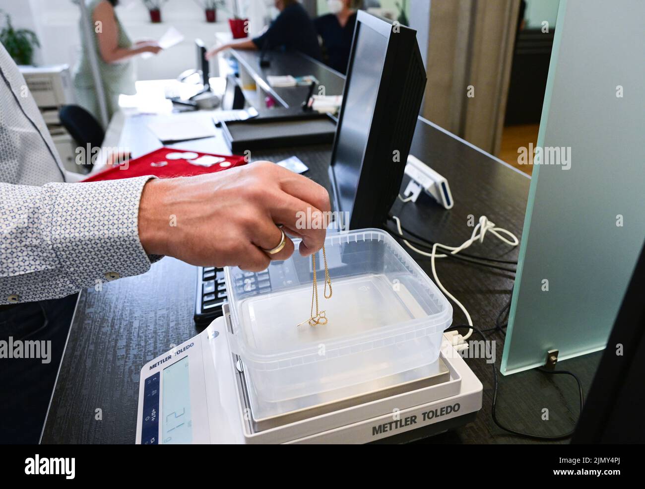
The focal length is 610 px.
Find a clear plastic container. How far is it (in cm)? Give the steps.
Position in the image: (355, 314)
Edges: (229, 341), (442, 295)
Size in pixels = √((442 - 229)² + (341 - 295)²) = 218 px
Physical size ≈ 20.7 cm
Depth = focal length · physical size / size in pixels = 610 · 20.7 / 218 = 57.9 cm
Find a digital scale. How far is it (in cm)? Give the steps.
Position in the image: (335, 415)
Edges: (139, 397), (479, 405)
Size in pixels = √((479 - 139)² + (405 - 397)²) = 340 px
Physical size ≈ 30.0 cm
Depth = focal length · physical size / size in pixels = 610 · 30.0 / 340 = 53.8 cm
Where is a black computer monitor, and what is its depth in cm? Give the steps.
Position in the image: (376, 120)
Edges: (358, 227), (389, 22)
Size in pixels = √((389 - 358)² + (227 - 22)²) = 207 px
Physical size ≈ 25.6 cm
Depth = focal length · physical size / size in pixels = 610 · 25.6 / 207 = 75.4 cm
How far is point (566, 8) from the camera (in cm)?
48.8
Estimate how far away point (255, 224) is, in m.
0.573
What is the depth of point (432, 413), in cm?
54.0
